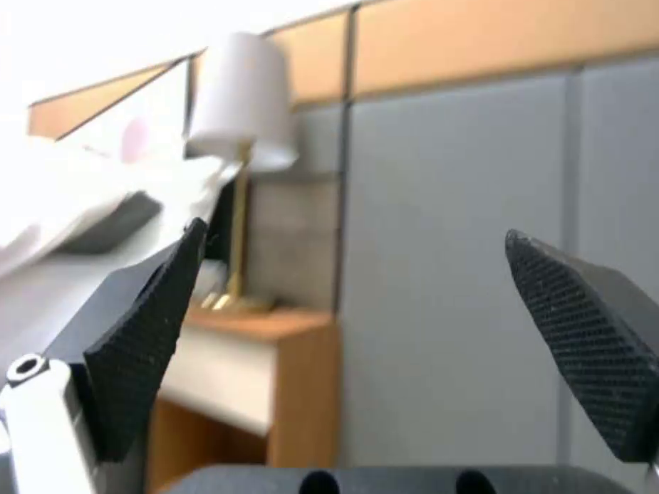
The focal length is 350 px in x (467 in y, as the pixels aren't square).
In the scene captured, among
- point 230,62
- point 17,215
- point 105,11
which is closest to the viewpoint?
point 17,215

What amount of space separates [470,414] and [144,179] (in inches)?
38.75

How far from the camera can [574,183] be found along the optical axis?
28.23 inches

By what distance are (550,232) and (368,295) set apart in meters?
0.437

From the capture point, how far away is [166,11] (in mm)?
1372

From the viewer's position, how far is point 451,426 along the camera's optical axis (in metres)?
0.830

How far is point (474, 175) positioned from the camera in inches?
32.07

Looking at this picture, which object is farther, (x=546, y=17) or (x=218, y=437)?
(x=218, y=437)

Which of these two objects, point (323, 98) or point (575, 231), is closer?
point (575, 231)

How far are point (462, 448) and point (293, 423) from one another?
0.399 m

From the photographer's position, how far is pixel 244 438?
3.620 ft

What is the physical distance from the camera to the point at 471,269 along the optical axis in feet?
2.667

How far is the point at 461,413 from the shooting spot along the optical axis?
820 millimetres

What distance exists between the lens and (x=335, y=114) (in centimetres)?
100.5

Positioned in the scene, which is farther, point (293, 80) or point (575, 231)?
point (293, 80)

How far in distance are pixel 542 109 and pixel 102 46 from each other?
176.3cm

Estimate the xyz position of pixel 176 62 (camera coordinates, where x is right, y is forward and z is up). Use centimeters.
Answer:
(-55.6, 125.8, 50.4)

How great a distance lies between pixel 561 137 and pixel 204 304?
879 millimetres

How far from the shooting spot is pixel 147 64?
4.631 ft

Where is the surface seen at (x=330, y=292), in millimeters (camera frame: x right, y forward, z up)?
(1, 1002, -97)

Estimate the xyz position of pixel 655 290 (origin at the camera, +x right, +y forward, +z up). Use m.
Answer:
(0.616, 0.650, -0.062)

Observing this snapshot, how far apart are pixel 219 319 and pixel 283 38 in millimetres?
696

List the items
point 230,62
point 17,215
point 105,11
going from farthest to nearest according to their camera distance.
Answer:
point 105,11, point 230,62, point 17,215
